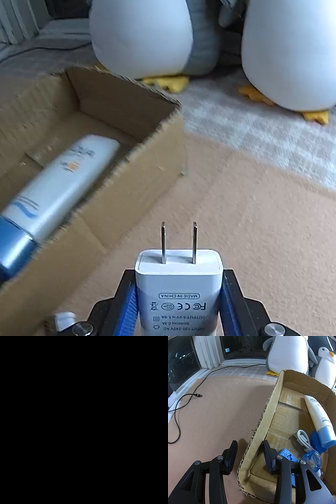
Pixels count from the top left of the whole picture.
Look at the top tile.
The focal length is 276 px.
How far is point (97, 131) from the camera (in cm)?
26.4
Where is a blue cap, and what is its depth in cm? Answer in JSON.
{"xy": [9, 247], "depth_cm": 15.4}
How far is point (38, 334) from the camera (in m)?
0.167
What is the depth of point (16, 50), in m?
0.470
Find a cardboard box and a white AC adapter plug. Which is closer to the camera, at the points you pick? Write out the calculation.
Cardboard box: pixel (127, 93), depth ≈ 22.0 cm
White AC adapter plug: pixel (178, 298), depth ≈ 10.2 cm
Compare the depths: 10.2 < 22.0
Answer: white AC adapter plug
